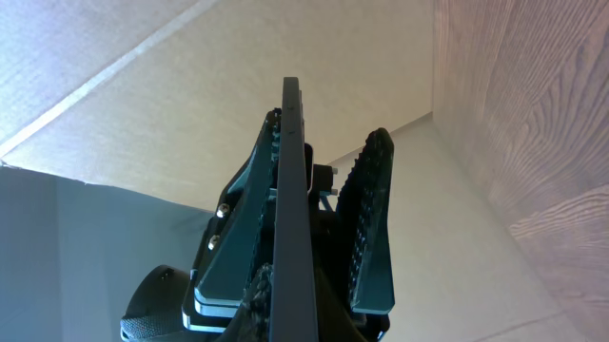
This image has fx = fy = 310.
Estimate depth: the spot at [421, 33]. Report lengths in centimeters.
61.3 centimeters
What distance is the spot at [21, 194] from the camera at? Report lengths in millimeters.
2397 millimeters
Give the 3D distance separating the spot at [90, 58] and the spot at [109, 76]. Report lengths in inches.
1.4 inches
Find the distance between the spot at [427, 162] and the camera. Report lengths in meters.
0.993 meters
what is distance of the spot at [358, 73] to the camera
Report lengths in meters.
0.657 meters
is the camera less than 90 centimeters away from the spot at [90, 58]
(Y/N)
Y
